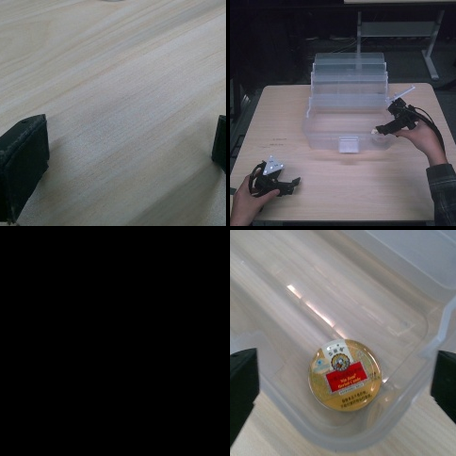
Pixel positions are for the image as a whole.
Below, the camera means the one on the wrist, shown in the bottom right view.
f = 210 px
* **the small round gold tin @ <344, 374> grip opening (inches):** 2.7
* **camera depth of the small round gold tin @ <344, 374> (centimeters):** 19.5
